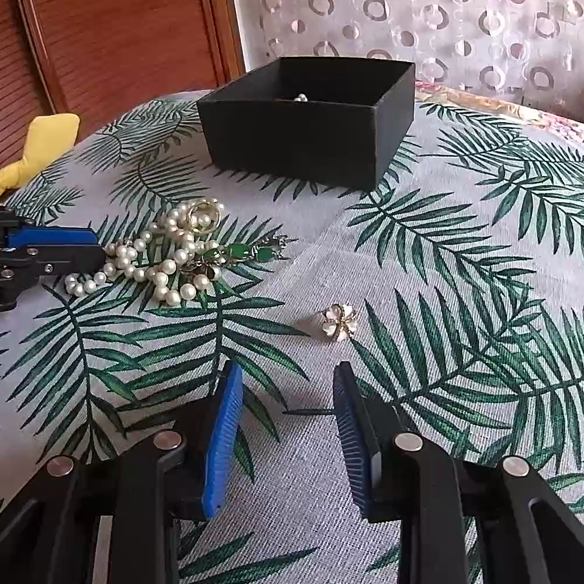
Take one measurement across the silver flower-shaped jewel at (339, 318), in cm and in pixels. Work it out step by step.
Real size ≈ 1.5 cm
Edge pixels: (339, 303), (339, 340)
Size in pixels = 340 - 303 = 37 px
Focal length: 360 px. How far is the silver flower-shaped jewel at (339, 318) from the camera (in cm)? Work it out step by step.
Distance from the camera = focal length * real size / size in pixels = 360 * 1.5 / 37 = 14.6 cm
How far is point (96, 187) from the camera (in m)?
0.285
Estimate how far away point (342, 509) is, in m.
0.102
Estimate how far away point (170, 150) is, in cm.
31.0
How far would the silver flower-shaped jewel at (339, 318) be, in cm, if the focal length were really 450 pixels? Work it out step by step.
Distance from the camera = focal length * real size / size in pixels = 450 * 1.5 / 37 = 18.2 cm
